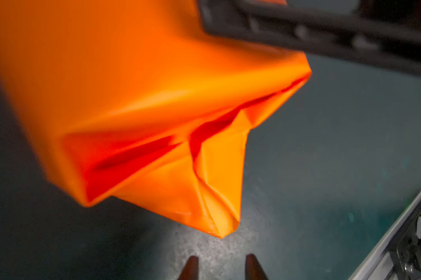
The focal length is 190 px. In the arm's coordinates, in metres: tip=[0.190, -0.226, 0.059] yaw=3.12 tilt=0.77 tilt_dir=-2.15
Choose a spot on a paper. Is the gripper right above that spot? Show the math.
Paper: at (130, 86)
Where the gripper would land: (188, 247)
Offset right in the picture ≈ -0.046 m
Offset up in the picture ≈ 0.068 m
Picture right, in the arm's axes = (cos(yaw), sin(yaw)) = (cos(3.12), sin(3.12)) = (-1.000, 0.022)
Picture up, in the arm's axes = (-sin(yaw), cos(yaw)) = (-0.022, -1.000)
Move = offset right × picture right + offset up × picture up = -0.046 × (-1.000, 0.022) + 0.068 × (-0.022, -1.000) = (0.045, -0.069) m
Target = tip + move = (0.190, -0.226) + (0.045, -0.069) = (0.235, -0.295) m
Length of the move = √(0.045² + (-0.069)²) = 0.082 m
Lined up (within 0.02 m)? 0.082 ≥ 0.02, so no
